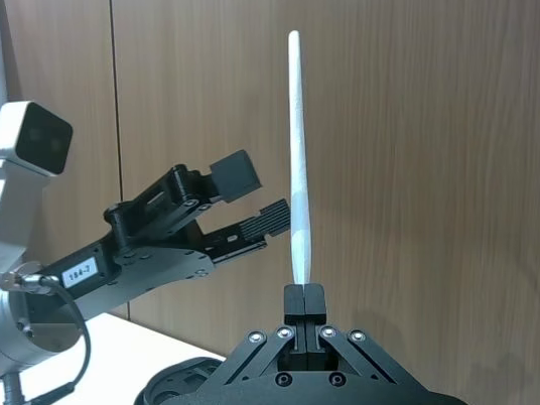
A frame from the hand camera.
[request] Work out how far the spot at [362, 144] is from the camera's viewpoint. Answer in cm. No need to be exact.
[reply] 40cm
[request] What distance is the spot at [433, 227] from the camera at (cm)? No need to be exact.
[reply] 37cm
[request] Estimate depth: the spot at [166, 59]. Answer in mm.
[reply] 539mm
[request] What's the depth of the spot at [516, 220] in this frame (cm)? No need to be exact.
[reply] 33cm
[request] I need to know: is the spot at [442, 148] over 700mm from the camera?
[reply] No
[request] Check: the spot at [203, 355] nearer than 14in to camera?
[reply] No
